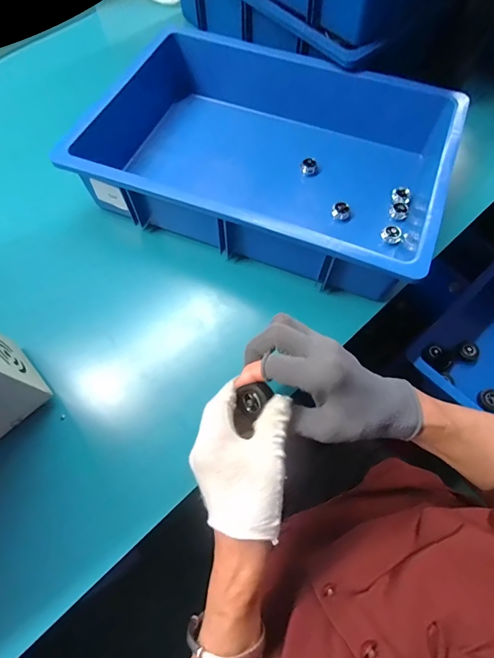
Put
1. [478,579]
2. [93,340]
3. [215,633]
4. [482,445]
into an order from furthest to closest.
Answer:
[93,340] → [482,445] → [215,633] → [478,579]

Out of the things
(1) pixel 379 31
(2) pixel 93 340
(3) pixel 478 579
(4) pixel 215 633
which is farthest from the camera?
(2) pixel 93 340

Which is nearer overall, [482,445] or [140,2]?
[482,445]

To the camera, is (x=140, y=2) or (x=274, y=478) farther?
(x=140, y=2)

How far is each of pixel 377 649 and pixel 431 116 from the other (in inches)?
22.87

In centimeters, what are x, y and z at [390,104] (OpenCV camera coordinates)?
(19.7, -30.8, 50.5)

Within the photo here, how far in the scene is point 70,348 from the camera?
67.1cm

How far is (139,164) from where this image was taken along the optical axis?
55.7 centimetres

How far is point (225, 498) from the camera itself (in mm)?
287

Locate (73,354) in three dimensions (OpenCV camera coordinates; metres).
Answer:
(-0.317, 0.047, 0.672)

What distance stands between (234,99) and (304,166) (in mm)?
176

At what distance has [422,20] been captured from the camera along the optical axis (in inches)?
20.45

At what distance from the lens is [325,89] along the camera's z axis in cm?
52.5

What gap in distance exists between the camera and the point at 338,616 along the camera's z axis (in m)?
0.289

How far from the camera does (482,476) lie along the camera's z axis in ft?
1.167

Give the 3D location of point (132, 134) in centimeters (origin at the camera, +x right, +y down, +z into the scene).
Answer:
(-21.9, -37.0, 70.1)

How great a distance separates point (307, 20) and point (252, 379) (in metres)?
0.515

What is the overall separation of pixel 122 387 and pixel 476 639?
60.5 centimetres

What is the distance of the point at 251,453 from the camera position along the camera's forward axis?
30.1 centimetres

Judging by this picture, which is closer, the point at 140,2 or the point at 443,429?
the point at 443,429

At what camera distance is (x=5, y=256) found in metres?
0.628

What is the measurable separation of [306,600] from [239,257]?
14.84 inches

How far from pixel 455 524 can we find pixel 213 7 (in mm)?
795
